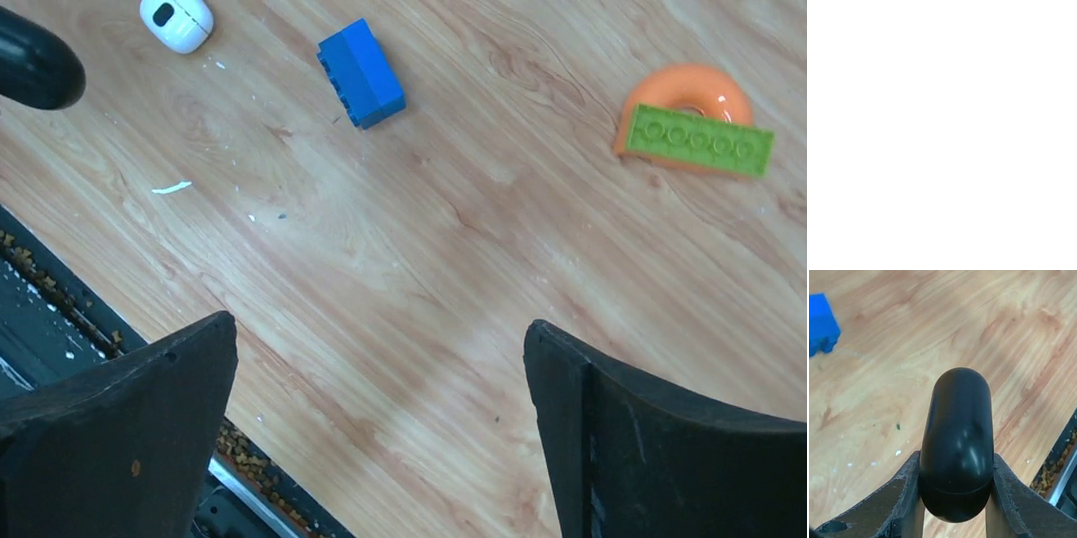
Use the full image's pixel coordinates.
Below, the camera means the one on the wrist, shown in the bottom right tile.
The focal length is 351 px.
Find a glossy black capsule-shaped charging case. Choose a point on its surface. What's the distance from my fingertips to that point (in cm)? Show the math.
Where the fingertips would meet: pixel (956, 459), depth ≈ 14.9 cm
Glossy black capsule-shaped charging case: pixel (957, 439), depth ≈ 11.6 cm
Forward = object depth − fingertip depth = 11.6 − 14.9 = -3.3 cm
Right of the fingertips ≈ 0.1 cm
Down from the fingertips ≈ -1.0 cm
Distance = √(forward² + right² + down²) = √((-3.3)² + 0.1² + (-1.0)²) = 3.4 cm
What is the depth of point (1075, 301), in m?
0.57
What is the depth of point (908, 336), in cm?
37.2
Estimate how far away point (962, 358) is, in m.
0.40
